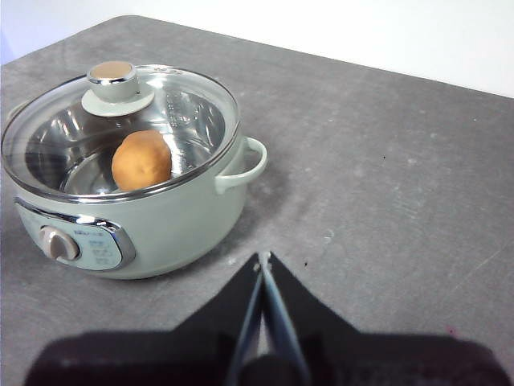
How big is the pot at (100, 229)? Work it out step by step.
Actual size: about 23.1 cm
Edge pixels: (25, 226), (238, 113)
Apparent size = sqrt((238 - 25)^2 + (226 - 113)^2) = 241 px
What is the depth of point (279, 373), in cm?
9.4
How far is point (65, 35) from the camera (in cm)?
114.1
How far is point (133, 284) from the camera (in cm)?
39.9
